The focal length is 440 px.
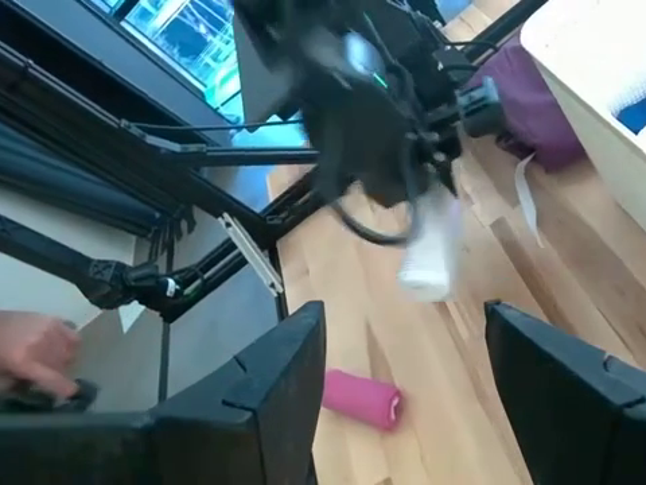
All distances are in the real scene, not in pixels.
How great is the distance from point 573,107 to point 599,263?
18.8cm

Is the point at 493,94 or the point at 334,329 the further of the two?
the point at 334,329

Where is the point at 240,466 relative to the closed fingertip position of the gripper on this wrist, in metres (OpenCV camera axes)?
(-0.032, 0.008, -0.053)

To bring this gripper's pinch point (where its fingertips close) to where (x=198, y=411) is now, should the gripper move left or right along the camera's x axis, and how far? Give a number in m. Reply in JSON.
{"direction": "left", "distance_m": 0.038}

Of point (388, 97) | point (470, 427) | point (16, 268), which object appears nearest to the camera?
point (388, 97)

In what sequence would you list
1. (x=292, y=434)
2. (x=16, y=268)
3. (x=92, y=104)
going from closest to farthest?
(x=292, y=434)
(x=92, y=104)
(x=16, y=268)

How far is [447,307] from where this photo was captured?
1.627 ft

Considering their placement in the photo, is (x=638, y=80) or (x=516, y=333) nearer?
(x=516, y=333)

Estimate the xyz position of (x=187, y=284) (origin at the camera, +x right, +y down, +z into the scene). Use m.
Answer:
(-0.257, 0.082, 0.872)

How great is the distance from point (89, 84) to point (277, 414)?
3126 mm

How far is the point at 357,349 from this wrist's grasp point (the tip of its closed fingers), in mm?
465

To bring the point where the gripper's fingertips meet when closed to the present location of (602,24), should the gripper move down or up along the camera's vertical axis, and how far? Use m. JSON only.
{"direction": "up", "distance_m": 0.188}

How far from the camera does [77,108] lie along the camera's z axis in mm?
565

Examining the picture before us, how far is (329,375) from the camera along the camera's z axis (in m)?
0.52

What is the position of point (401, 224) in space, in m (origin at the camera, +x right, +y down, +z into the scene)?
(0.111, -0.025, 0.606)

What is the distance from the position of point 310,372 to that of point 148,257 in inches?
137.44

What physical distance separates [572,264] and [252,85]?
80.8 cm

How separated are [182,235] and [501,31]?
9.260 feet

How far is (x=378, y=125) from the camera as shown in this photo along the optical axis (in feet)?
0.94

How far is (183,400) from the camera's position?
6.3 centimetres

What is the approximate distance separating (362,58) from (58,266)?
0.66 meters

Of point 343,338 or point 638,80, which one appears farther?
point 343,338

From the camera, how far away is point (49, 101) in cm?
55.4

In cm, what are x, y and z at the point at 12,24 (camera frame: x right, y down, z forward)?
(-160.3, -113.0, 244.5)

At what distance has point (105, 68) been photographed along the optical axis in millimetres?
2702

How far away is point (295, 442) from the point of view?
0.08 meters

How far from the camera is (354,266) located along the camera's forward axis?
63.0 cm
